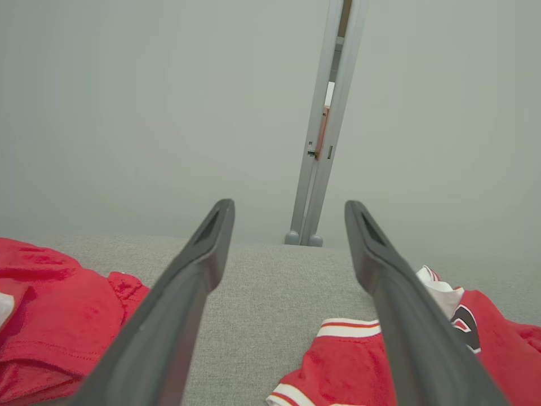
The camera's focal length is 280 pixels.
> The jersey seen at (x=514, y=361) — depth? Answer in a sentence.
The jersey seen at (x=514, y=361) has a depth from the camera of 9.7 inches.
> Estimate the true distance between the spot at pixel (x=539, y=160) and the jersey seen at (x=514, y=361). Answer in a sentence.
The distance from the spot at pixel (x=539, y=160) to the jersey seen at (x=514, y=361) is 31.6 inches.
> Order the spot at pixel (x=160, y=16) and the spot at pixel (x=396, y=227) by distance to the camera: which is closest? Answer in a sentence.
Checking the spot at pixel (x=160, y=16) against the spot at pixel (x=396, y=227), the one with less depth is the spot at pixel (x=160, y=16).
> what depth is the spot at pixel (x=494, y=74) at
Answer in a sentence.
By my estimate, the spot at pixel (x=494, y=74) is 25.8 inches from the camera.
